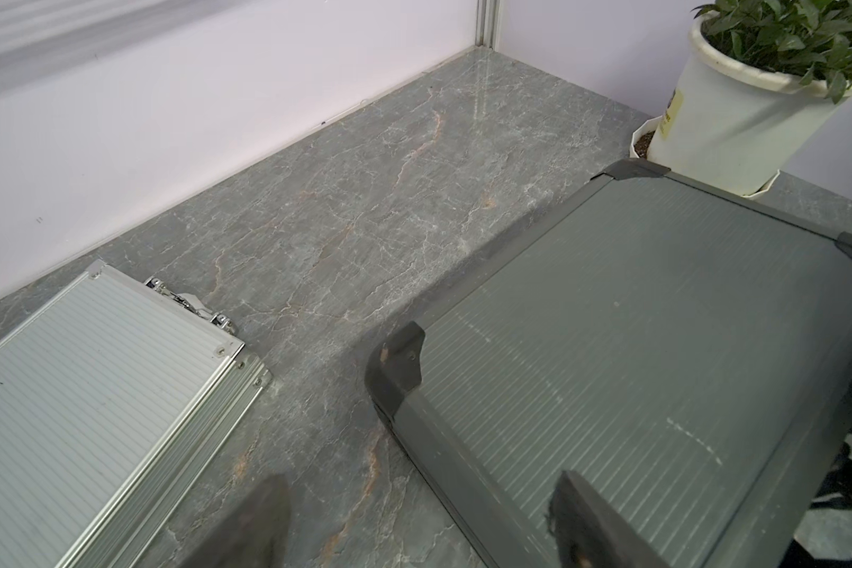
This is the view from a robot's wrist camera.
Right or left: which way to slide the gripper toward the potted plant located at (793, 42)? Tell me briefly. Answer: Right, no doubt.
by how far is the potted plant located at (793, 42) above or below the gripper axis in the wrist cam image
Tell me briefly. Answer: 12.8 cm up.
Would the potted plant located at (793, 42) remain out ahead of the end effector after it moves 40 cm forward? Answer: No.
